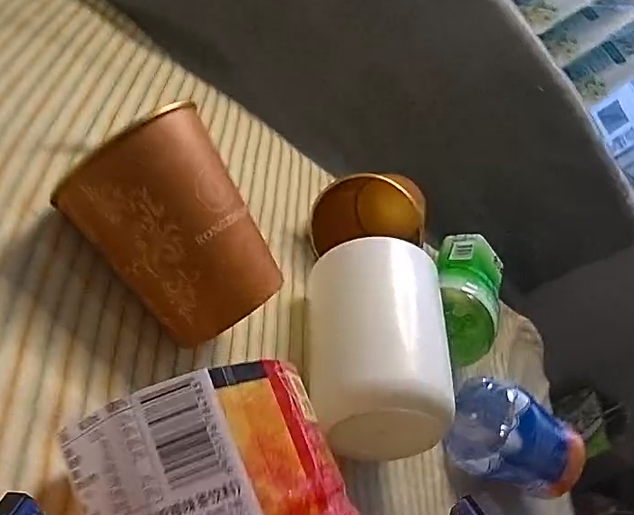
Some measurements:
Input: Find the distance between the tipped red cup located at 176,230 and point 571,331. Round it. Answer in a sentence.
Output: Measured point to point, the tipped red cup located at 176,230 and point 571,331 are 26 inches apart.
Input: how far away is point 246,494 from point 143,201
Round it. Answer in a sentence.
Output: Point 246,494 lies at a distance from point 143,201 of about 5 inches.
Input: Depth reading at the tipped red cup located at 176,230? Round it. Answer in a sentence.
Output: From the viewpoint of this photo, the tipped red cup located at 176,230 is 8 inches away.
Input: 20 inches: is point 143,201 farther than that from the camera?
Output: Nope.
